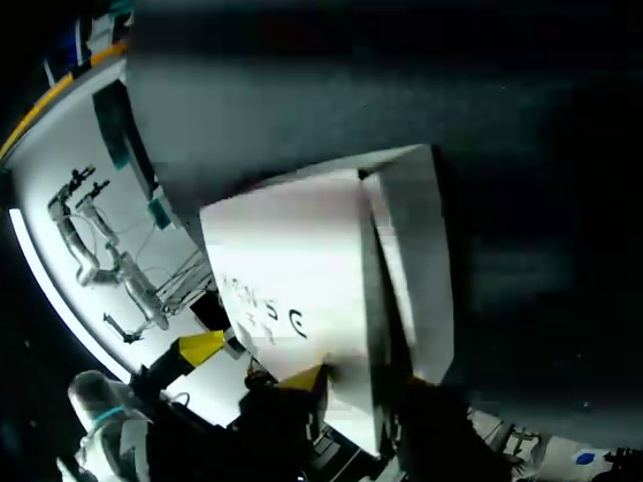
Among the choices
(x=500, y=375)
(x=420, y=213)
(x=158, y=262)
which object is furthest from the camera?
(x=158, y=262)

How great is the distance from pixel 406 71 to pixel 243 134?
0.128 meters

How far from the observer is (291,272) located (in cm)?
10.9

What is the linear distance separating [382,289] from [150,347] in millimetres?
3442

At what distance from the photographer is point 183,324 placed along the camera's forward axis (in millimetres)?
2735

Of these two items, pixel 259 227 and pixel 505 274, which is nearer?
pixel 505 274

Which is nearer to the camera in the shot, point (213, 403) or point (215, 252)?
point (215, 252)

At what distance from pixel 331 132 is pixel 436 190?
57 mm

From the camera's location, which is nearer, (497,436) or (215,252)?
(215,252)

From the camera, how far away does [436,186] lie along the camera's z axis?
82 mm

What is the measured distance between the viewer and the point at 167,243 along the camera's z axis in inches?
99.21

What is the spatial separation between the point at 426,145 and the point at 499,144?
0.028 metres

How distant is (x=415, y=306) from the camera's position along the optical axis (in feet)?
0.261

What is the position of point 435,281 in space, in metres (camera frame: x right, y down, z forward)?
(0.045, 0.015, 0.087)

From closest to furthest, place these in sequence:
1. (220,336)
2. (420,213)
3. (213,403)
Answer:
(420,213) < (220,336) < (213,403)

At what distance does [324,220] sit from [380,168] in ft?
0.088

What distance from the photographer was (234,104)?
0.480ft

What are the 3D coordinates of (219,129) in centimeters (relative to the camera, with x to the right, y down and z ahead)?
(-9.0, -9.8, 18.0)

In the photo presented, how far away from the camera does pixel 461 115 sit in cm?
6.4

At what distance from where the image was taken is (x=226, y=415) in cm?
284.3

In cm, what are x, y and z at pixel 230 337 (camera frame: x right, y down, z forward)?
(-129.4, 128.4, 298.2)

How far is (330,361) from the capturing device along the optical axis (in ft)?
0.360

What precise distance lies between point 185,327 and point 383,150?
3459mm
